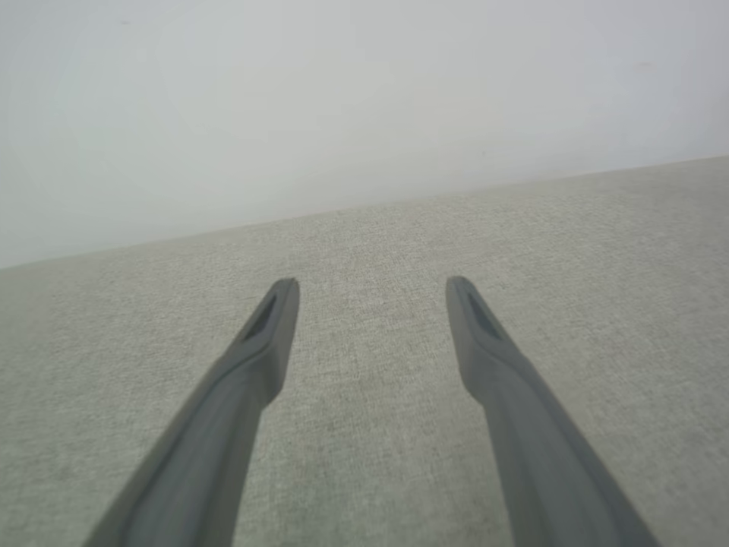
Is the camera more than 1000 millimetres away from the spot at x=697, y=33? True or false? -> false
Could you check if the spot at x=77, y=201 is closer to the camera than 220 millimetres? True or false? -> false
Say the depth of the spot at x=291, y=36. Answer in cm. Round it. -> Roughly 40 centimetres.
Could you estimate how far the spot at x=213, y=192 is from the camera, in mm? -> Around 486 millimetres.
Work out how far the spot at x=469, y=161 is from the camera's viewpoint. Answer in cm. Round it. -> The camera is 51 centimetres from the spot at x=469, y=161.
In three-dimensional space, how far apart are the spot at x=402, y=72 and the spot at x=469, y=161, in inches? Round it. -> My estimate is 6 inches.
